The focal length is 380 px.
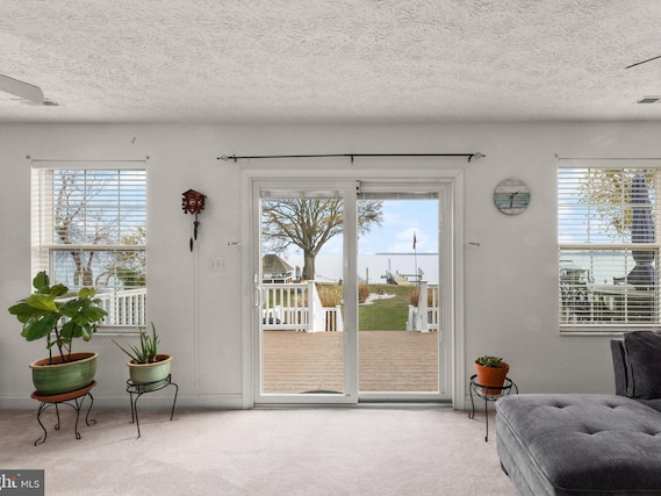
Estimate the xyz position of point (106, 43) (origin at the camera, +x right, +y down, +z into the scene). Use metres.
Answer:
(-1.18, -1.08, 2.04)

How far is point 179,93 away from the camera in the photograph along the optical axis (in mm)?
2690

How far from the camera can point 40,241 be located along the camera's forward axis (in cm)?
336

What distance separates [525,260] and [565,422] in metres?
1.65

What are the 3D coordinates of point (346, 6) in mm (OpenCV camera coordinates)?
(72, -1072, 1705)

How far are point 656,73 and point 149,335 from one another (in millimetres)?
4111

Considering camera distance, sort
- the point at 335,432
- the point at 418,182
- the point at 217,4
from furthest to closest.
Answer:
the point at 418,182 → the point at 335,432 → the point at 217,4

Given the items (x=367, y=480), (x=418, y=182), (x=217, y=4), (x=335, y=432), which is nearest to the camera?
(x=217, y=4)

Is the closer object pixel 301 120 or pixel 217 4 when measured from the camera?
pixel 217 4

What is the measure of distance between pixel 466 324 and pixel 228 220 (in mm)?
2208

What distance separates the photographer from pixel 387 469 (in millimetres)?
2337

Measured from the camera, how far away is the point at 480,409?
10.6 feet

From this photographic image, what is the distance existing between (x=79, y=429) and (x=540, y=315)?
12.3ft

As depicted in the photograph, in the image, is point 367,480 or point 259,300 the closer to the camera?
point 367,480

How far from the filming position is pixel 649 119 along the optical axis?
312 cm

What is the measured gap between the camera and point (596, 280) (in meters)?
3.25

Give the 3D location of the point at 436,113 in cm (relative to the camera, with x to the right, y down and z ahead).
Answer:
(84, -107, 304)

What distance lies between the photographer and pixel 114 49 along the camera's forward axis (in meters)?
2.10

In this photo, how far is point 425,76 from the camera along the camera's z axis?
2392mm

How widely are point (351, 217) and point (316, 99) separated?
3.40ft

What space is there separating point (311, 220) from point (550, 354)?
7.62 feet

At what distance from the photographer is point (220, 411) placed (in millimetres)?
3228
